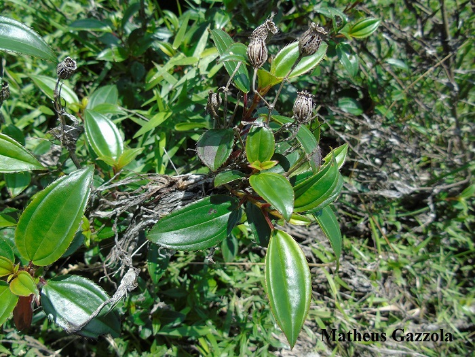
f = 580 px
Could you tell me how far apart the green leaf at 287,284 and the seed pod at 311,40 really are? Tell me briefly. About 9.3 cm apart.
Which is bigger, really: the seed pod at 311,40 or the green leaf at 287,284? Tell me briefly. The green leaf wins.
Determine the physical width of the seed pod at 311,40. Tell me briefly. Just about 0.8 cm.
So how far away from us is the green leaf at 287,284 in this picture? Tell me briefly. Around 22.4 cm.
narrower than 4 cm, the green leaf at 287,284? Yes
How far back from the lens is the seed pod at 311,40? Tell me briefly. Somewhere near 22.2 cm.
